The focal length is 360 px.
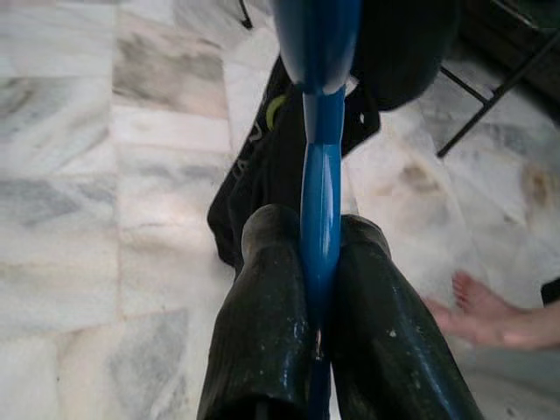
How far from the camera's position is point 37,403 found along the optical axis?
2.150ft

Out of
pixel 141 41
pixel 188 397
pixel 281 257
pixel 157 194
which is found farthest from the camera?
pixel 141 41

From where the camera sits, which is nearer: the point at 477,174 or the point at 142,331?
the point at 142,331

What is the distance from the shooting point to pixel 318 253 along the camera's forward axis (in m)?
0.071

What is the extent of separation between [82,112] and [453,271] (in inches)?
42.19

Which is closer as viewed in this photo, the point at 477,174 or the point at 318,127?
the point at 318,127

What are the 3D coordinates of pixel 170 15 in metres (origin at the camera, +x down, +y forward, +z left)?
(-0.633, 1.140, 0.367)

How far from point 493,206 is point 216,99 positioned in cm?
89.6

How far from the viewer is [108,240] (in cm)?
80.4

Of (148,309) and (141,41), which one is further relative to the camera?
(141,41)

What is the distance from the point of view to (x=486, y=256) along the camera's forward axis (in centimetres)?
99.1

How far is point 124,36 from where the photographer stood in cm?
106.6

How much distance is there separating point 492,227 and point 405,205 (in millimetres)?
279

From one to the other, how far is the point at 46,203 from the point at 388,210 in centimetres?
85.9

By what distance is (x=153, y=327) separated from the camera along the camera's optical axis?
2.450 feet

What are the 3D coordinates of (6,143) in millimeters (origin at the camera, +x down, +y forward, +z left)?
(-164, 856, 673)

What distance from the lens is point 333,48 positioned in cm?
6.5

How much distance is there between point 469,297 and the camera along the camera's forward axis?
0.883 metres

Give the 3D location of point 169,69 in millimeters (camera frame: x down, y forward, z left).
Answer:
(-416, 1040, 337)

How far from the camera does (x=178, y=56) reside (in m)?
1.069

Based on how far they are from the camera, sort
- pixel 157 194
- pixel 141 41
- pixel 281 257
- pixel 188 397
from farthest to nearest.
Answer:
pixel 141 41, pixel 157 194, pixel 188 397, pixel 281 257

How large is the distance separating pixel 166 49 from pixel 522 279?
1236mm

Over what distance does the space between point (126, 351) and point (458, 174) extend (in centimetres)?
103.2
